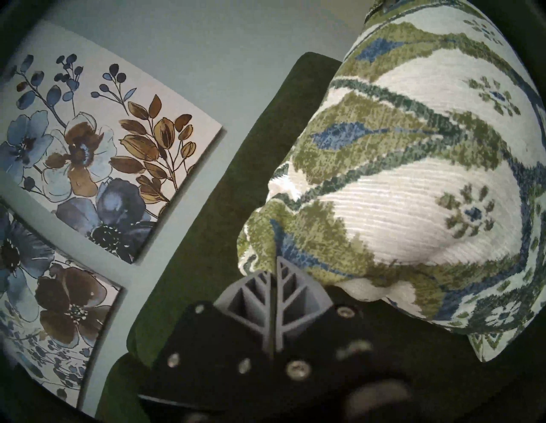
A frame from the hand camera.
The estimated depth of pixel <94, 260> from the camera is 62.2 cm.
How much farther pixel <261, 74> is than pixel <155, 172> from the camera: 20.7 cm.
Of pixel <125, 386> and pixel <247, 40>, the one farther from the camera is pixel <247, 40>.
